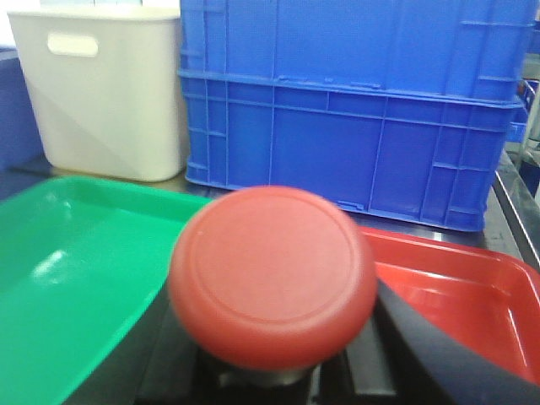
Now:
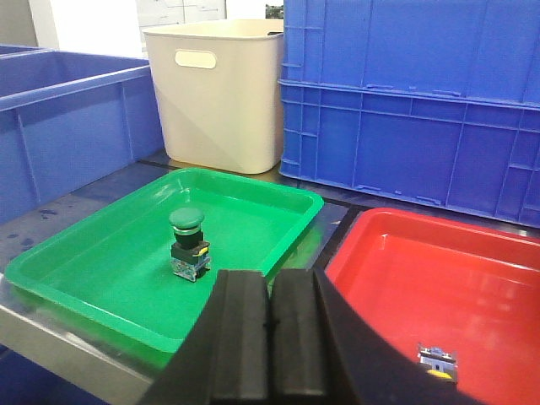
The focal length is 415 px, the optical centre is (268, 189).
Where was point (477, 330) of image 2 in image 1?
hidden
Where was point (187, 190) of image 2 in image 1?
[67, 204]
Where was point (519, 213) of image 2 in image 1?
[445, 215]
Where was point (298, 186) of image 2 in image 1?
[207, 193]
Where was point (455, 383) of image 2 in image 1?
out of view
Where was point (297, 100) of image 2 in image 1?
[201, 94]
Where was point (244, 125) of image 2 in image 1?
[139, 124]
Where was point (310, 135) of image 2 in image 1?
[218, 135]
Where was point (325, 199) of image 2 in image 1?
hidden
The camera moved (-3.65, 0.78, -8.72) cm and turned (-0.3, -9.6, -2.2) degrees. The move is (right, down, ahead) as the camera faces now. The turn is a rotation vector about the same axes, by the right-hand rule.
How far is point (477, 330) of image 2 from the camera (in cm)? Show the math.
Same point in image 1: hidden, so can't triangulate
Depth ~ 39.6 cm
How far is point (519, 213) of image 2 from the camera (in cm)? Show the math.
Same point in image 1: (445, 215)
Lens distortion: small
With the camera's turn undone = (445, 215) rotated by (0.3, 9.6, 2.2) degrees = (533, 224)
Shift in x = 533 - 519 = 14 px
Pixels from centre = 533 - 268 = 265 px
Depth = (focal length * move right - pixels from centre * move ahead) / shift = (415 * (-3.65) - 265 * (-8.72)) / 14 = (-1514.75 - (-2310.8)) / 14 = 796.05 / 14 = 56.9 cm
